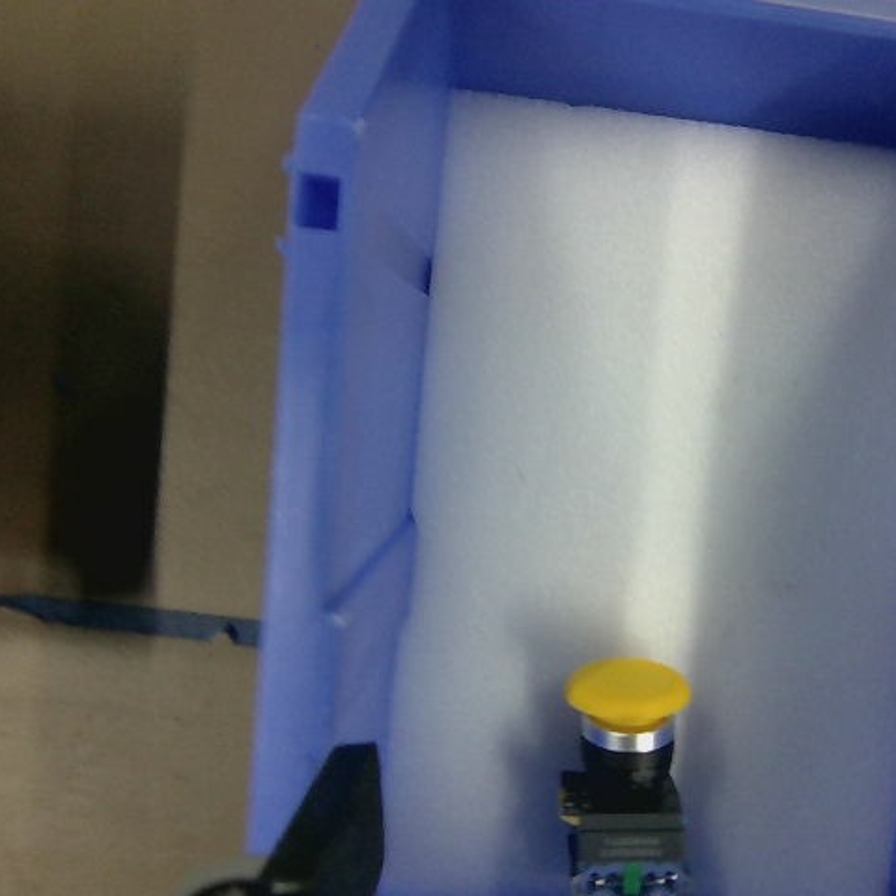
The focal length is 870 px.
- What's the minimum gripper opening that fits around the yellow-capped button?
- 3.8 cm
- What depth would a depth sensor at the camera report for the yellow-capped button?
- 26.7 cm
